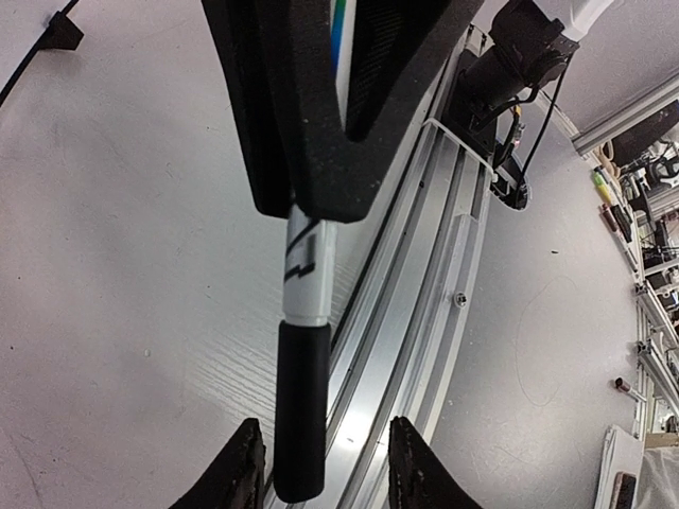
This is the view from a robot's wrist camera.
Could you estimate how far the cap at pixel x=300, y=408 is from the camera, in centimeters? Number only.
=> 6.6
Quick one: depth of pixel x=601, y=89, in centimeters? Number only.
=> 45.5
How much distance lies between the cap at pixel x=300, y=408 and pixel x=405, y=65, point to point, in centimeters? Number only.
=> 7.3
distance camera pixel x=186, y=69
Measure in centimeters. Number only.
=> 24.4
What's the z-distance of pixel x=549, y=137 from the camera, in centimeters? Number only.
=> 48.0
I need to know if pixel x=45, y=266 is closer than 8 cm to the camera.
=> No
